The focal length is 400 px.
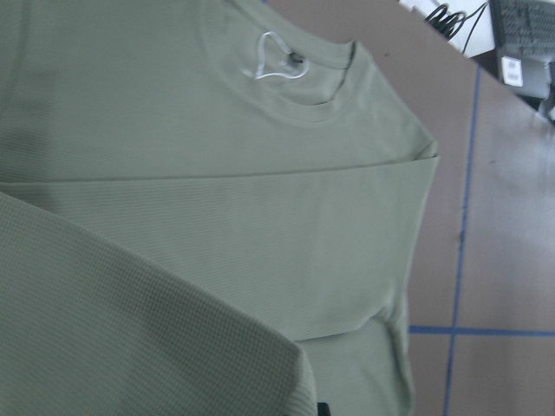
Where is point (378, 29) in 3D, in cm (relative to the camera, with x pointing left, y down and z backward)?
(-13.8, -25.0, -55.4)

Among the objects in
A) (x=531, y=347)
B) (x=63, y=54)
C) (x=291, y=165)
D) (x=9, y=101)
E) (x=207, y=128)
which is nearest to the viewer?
(x=9, y=101)

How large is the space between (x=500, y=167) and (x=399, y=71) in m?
0.342

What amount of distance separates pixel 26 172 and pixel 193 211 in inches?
5.22

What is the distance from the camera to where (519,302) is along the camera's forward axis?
80.4cm

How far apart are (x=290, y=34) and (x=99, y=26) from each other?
20.8 centimetres

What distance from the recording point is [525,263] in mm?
833

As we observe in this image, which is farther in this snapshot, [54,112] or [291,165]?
[291,165]

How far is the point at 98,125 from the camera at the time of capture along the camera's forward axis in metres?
0.317

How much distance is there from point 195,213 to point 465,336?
0.527 m

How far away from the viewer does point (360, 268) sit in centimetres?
50.5

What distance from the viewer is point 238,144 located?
1.309 feet

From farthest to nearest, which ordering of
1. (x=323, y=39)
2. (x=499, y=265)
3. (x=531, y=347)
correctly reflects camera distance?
(x=531, y=347), (x=499, y=265), (x=323, y=39)

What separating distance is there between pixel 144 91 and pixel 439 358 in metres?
0.554

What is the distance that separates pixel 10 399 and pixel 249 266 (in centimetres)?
23.8

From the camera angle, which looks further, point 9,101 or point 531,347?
point 531,347

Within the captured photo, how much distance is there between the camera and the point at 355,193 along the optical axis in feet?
1.662

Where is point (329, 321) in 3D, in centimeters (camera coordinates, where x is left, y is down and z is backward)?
(-5.9, 12.9, -46.6)

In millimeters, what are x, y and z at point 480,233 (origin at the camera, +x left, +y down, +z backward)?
(-361, 41, -717)

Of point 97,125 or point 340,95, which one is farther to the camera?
point 340,95

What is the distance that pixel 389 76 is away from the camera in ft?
1.852

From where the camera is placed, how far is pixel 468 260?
683 millimetres

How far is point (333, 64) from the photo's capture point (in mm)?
492
